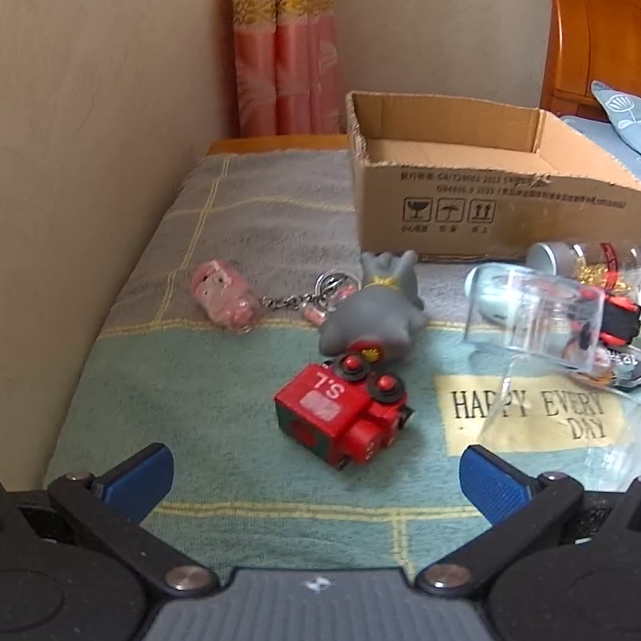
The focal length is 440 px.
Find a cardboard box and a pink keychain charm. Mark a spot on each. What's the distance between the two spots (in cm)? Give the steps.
Cardboard box: at (455, 177), depth: about 27.0 cm
Pink keychain charm: at (225, 295), depth: about 26.6 cm
Offset across the image: about 16.9 cm
Depth offset = 27.0 - 26.6 = 0.4 cm
Total distance = sqrt(offset across the image^2 + depth offset^2) = sqrt(16.9^2 + 0.4^2) = 16.9 cm
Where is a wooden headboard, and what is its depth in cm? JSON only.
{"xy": [615, 28], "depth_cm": 87.6}
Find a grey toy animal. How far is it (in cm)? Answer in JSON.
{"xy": [376, 321], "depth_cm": 22.1}
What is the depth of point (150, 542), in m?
0.069
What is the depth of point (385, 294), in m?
0.234
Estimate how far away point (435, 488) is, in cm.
19.5
